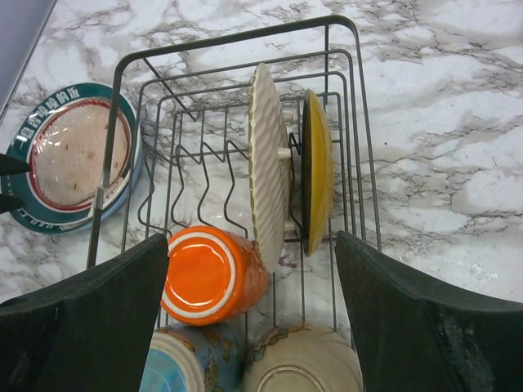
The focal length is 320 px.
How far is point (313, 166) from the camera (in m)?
0.224
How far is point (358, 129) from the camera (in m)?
0.376
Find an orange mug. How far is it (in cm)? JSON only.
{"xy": [216, 279], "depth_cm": 26.0}
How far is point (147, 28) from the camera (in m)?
0.500
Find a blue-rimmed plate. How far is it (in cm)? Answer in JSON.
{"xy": [60, 138], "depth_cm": 44.9}
